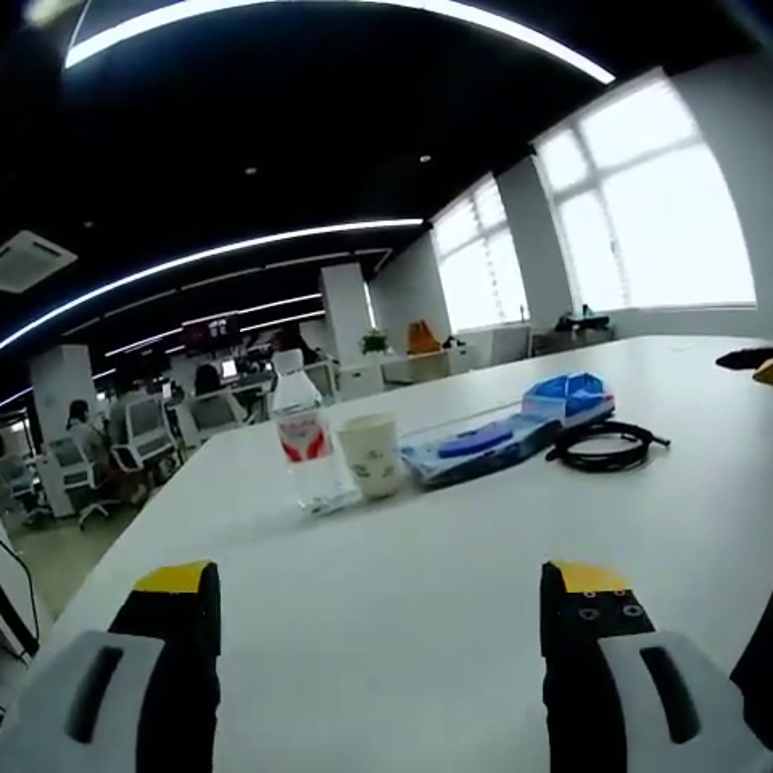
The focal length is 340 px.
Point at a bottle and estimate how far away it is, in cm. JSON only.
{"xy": [306, 442], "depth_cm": 35.0}
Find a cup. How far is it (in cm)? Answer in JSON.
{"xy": [367, 435], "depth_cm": 37.0}
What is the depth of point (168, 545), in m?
0.326
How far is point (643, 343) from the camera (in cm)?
121.5
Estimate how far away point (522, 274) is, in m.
3.127
